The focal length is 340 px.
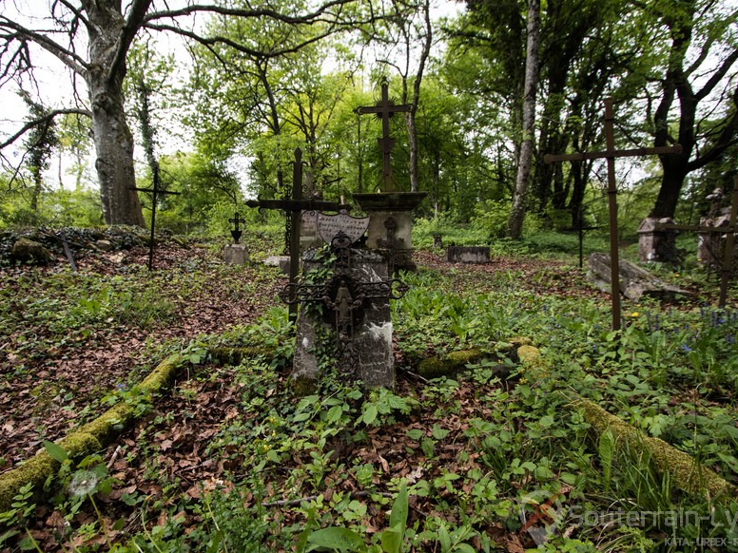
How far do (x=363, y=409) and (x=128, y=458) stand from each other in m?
1.68

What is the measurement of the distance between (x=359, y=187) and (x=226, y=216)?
34.0 feet

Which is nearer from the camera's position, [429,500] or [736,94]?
[429,500]

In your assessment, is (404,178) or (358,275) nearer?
(358,275)

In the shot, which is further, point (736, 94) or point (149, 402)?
point (736, 94)

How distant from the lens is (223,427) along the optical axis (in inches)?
102

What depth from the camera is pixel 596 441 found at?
2.17m

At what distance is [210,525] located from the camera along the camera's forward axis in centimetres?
179

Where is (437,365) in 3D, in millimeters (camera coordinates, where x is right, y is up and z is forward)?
(637, -837, 3237)

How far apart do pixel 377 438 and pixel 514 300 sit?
11.8ft

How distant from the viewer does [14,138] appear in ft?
28.8

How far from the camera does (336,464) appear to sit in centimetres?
222

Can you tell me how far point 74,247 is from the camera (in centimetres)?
709

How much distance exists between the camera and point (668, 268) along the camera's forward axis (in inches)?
322

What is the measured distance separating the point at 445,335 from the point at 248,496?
240 cm

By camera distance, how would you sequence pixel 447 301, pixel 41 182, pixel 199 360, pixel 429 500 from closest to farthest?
pixel 429 500, pixel 199 360, pixel 447 301, pixel 41 182

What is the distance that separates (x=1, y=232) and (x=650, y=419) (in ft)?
33.2

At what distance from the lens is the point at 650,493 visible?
1.66m

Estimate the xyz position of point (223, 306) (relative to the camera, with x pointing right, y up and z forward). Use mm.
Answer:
(-2652, -546, 6023)

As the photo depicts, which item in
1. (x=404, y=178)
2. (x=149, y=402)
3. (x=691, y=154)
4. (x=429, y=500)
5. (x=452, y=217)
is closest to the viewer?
(x=429, y=500)

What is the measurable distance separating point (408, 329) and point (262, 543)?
2.57m

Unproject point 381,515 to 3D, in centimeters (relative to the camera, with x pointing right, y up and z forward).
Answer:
(7, -135, 192)

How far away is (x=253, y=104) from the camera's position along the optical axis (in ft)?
58.2
